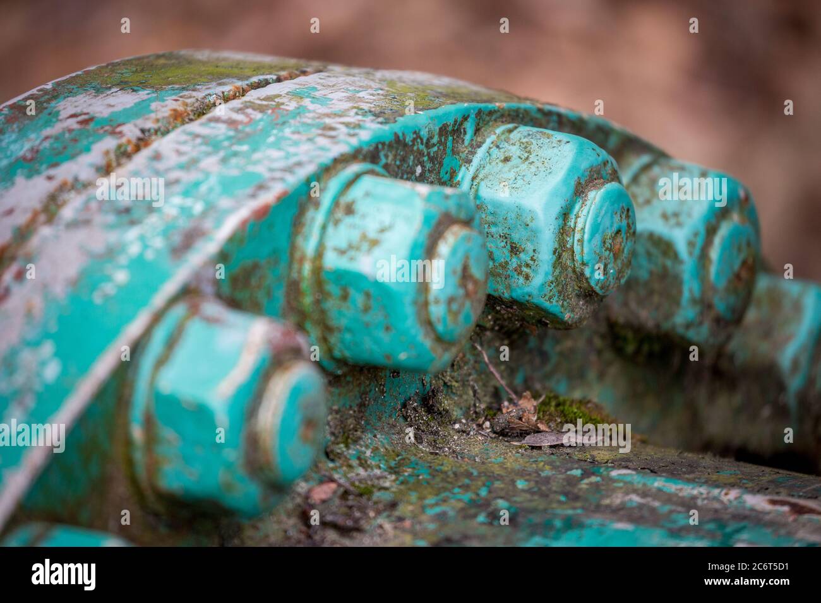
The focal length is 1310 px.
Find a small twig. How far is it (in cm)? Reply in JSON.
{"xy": [496, 373], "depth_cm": 27.0}
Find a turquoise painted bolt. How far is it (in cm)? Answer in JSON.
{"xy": [223, 411], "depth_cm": 19.7}
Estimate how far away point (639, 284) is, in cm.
29.8
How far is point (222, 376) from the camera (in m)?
0.20
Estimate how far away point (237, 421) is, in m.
0.20
